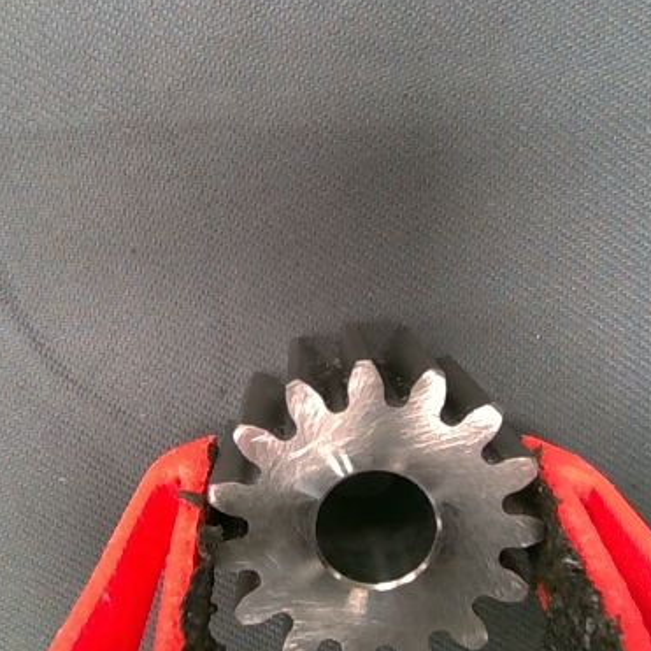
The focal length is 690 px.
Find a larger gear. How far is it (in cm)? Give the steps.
Pixel: (379, 534)
Edge pixels: (234, 569), (536, 466)
Size in the image = √((536 − 234)² + (569 − 466)²) = 319 px
Actual size ≈ 3.7 cm
Distance from the camera = focal length × actual size / size in the image = 690 × 3.7 / 319 = 8.0 cm
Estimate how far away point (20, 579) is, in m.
0.111
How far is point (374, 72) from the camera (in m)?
0.100
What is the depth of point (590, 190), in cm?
10.3
